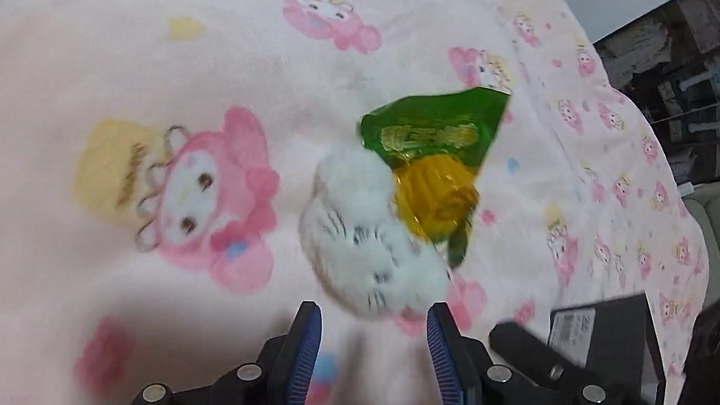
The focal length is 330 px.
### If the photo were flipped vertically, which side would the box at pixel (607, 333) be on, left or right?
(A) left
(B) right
(B)

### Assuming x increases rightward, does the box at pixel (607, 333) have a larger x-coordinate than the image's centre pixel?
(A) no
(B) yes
(B)

